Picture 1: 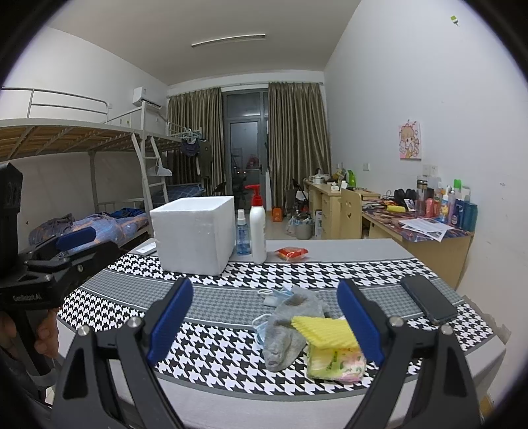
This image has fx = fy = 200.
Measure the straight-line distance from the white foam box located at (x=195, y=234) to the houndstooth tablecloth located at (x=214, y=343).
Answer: 24.4cm
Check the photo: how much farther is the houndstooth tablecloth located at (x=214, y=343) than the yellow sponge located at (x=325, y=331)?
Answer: 7.0cm
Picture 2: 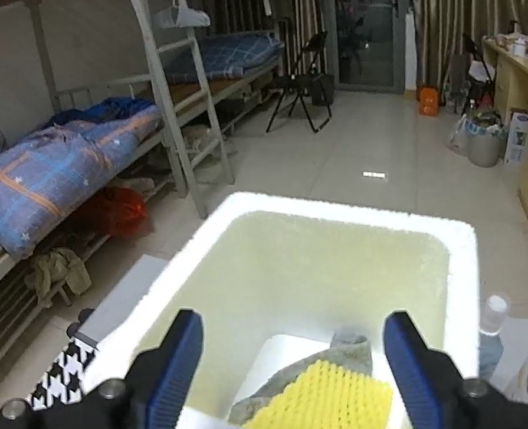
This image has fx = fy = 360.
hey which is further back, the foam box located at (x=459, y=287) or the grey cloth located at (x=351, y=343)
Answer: The grey cloth
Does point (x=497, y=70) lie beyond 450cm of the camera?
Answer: Nope
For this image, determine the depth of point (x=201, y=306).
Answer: 21.6cm
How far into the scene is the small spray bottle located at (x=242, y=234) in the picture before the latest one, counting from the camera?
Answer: 56.2cm
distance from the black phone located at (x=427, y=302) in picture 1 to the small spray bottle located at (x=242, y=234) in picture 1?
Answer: 48.8cm
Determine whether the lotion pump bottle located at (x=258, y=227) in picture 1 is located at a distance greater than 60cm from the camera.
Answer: Nope
